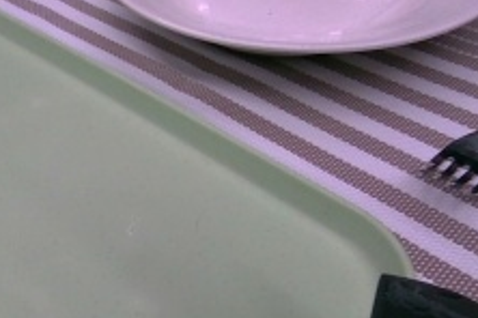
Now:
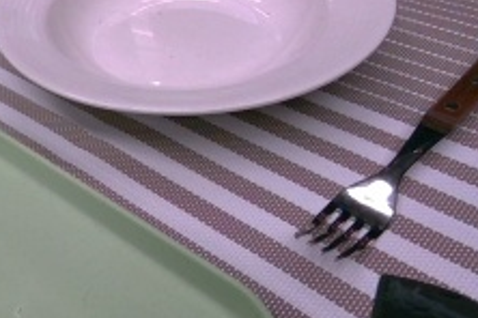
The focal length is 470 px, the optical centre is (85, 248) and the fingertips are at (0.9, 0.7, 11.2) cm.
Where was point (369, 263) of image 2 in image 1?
out of view
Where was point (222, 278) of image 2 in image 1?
[345, 206]
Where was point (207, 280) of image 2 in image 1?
[326, 209]
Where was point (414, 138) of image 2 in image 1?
out of view
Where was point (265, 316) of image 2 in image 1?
[395, 246]
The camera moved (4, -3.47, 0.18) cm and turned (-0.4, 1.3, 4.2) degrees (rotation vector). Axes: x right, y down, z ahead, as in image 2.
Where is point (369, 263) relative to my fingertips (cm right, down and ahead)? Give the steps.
In image 1: out of view, so can't triangulate
Estimated depth ≈ 18.6 cm
Right of the camera = (x - centre x) · depth / focal length = (369 - 85) · 18.6 / 470 = 11.2 cm
Down from the camera = (y - centre y) · depth / focal length = (263 - 248) · 18.6 / 470 = 0.6 cm
From the fingertips = (right, down, depth) - fingertips = (11.2, 0.6, 18.6) - (0.9, 0.7, 11.2) = (10.3, -0.1, 7.4) cm
Between the fingers? no
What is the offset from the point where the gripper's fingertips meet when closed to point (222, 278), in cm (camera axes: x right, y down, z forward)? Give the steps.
In image 1: (345, 206)
Lens distortion: small
Corrected for the turn = (345, 206) rotated by (0.4, -1.3, -4.2) degrees = (328, 185)
Disparity in x = 328 - 222 = 106 px
Pixels from centre = 328 - 85 = 243 px
Depth = (focal length · move right - pixels from centre · move ahead) / disparity = (470 · 4 - 243 · 0.18) / 106 = (1880 - 43.74) / 106 = 1836.26 / 106 = 17.3 cm
Right of the camera = (x - centre x) · depth / focal length = (222 - 85) · 17.3 / 470 = 5.0 cm
Down from the camera = (y - centre y) · depth / focal length = (278 - 248) · 17.3 / 470 = 1.1 cm
From the fingertips = (right, down, depth) - fingertips = (5.0, 1.1, 17.3) - (0.9, 0.7, 11.2) = (4.1, 0.4, 6.1) cm
Between the fingers? no
